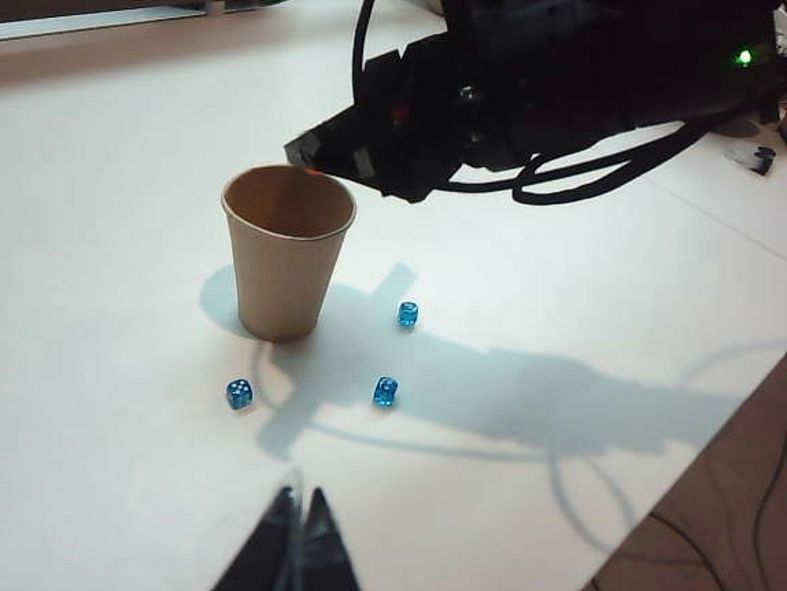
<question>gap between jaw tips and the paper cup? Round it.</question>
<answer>Looks like 0.31 m.</answer>
